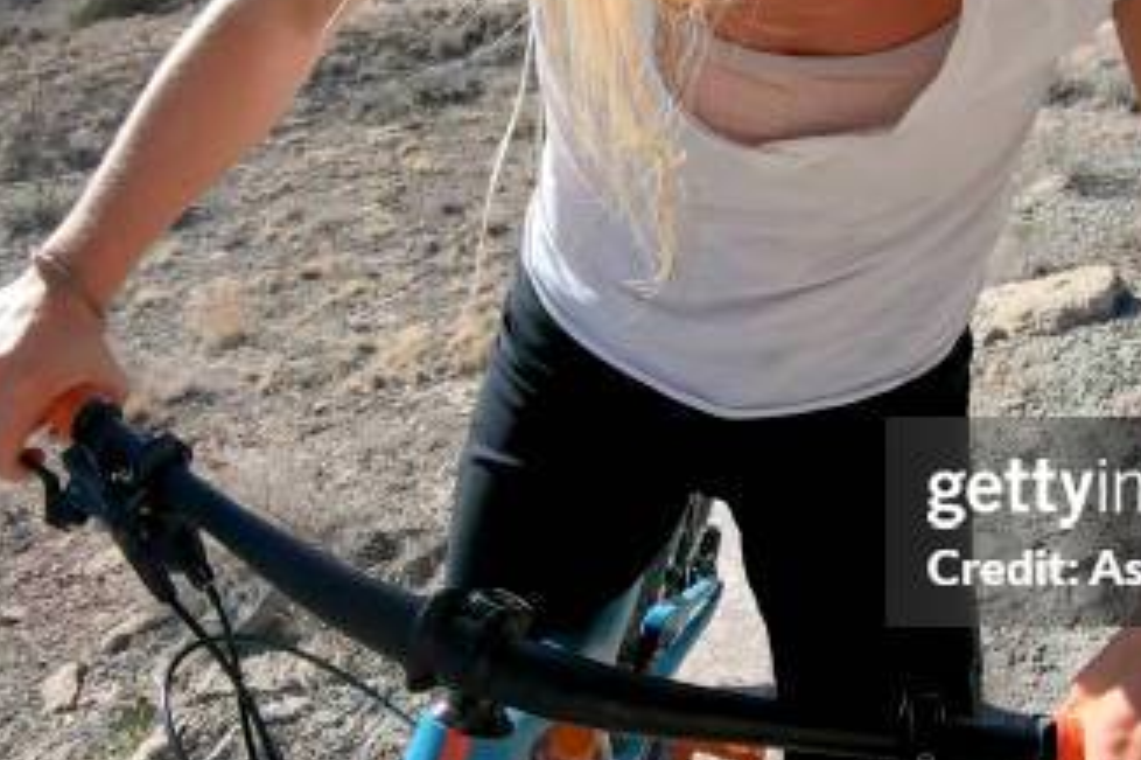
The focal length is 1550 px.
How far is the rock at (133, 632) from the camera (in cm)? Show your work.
Edges: (98, 653), (166, 614)
True size ≈ 20.3 cm
Size in the image = sqrt((166 - 98)^2 + (653 - 614)^2) = 78 px
Depth = focal length * true size / size in the image = 1550 * 20.3 / 78 = 403.4 cm
